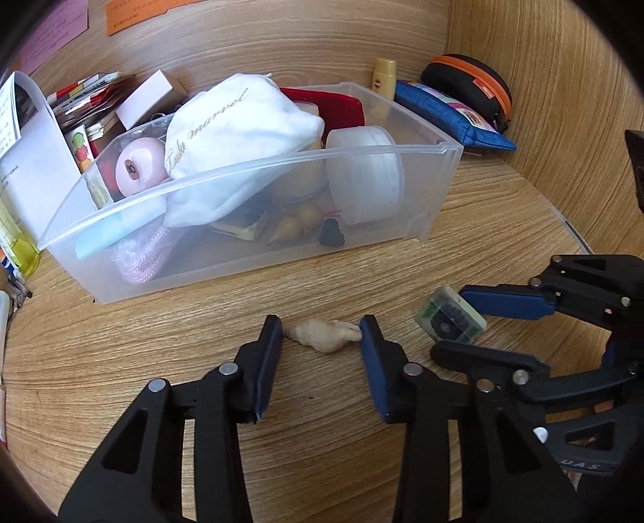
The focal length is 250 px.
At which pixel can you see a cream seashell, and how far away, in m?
(324, 335), 0.117 m

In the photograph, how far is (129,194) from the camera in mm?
166

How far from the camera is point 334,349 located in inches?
4.64

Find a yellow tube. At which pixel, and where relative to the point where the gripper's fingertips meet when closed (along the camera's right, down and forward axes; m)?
[385,77], offset (0.091, -0.297, 0.144)

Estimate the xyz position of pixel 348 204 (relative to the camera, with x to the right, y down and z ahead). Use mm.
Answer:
(14, -30, 129)

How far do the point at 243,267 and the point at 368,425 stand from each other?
0.374ft

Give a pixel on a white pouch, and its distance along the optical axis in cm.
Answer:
(238, 133), 10.7 cm

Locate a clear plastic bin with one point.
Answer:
(419,225)

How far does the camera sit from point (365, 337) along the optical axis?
0.109 meters

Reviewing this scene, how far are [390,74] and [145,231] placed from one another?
35.4cm

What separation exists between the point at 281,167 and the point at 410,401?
10.1 centimetres

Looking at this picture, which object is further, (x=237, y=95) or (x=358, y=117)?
(x=358, y=117)

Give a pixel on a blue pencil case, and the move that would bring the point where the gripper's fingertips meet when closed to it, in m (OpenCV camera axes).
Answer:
(451, 115), offset (0.154, -0.207, 0.098)

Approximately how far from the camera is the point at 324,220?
0.445 feet

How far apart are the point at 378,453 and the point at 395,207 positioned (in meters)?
0.134

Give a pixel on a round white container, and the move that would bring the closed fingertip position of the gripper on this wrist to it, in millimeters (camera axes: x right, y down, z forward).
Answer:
(368,173), offset (23, -77, -15)

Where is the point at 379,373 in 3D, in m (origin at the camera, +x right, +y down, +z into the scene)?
(0.021, 0.041, 0.081)

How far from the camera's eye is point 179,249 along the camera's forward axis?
0.120m

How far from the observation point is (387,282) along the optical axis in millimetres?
150

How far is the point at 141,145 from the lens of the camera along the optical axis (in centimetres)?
15.7

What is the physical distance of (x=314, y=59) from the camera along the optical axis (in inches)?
10.60

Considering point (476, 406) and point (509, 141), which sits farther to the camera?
point (509, 141)

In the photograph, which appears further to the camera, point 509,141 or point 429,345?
point 509,141
